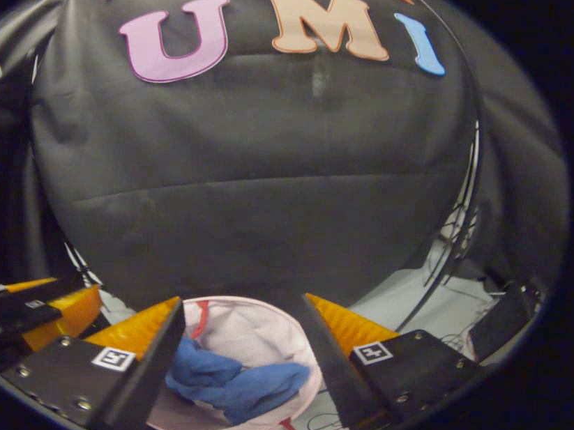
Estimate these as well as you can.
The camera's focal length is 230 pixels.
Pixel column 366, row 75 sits 451 mm from the camera.
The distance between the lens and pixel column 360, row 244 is 649 mm.
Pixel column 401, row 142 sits 549 mm from the camera.
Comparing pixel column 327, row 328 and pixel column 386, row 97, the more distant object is pixel column 386, row 97.
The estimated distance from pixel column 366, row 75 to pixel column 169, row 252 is 755 mm.
